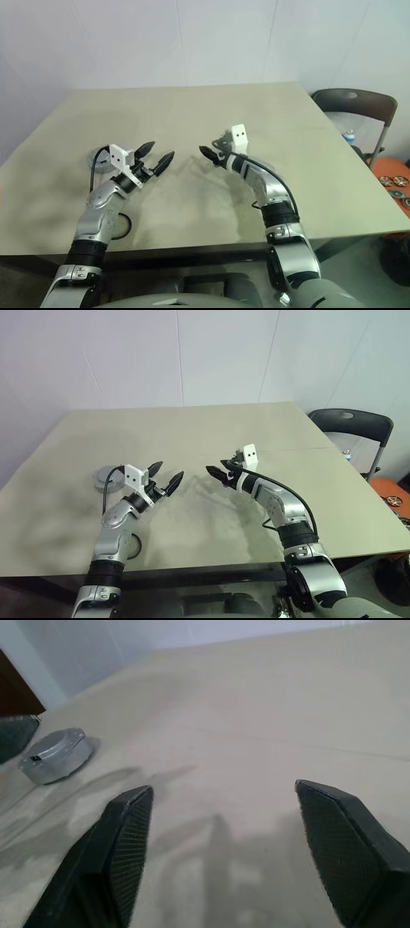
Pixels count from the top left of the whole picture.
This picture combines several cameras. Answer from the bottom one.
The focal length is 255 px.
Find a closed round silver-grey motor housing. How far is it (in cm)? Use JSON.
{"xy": [56, 754], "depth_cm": 29.5}
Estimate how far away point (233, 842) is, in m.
0.172
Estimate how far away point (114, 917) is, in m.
0.066
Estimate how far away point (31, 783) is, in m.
0.335
